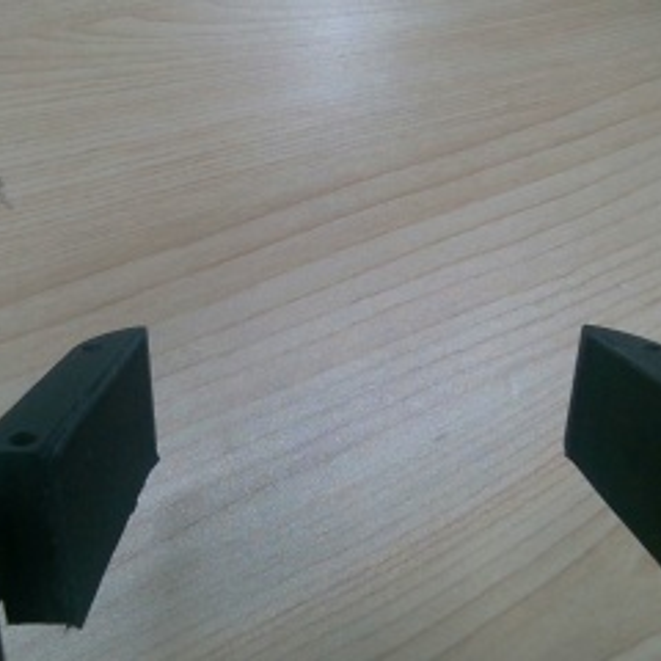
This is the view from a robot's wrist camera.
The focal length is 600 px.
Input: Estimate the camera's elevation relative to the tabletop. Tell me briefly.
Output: It's 14.7 cm up.
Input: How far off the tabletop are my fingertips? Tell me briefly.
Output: The tips are 4.4 cm up.
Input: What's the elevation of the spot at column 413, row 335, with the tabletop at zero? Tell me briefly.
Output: Its height is 0.0 cm.
